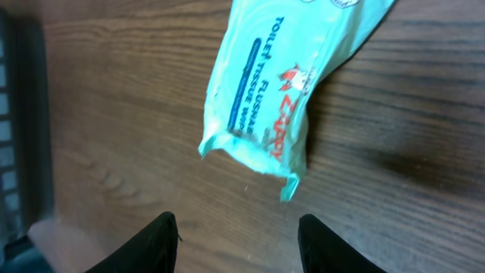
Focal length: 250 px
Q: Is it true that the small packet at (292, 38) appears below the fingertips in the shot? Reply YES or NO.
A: NO
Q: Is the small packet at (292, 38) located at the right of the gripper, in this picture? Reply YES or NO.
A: YES
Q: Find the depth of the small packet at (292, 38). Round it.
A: about 4in
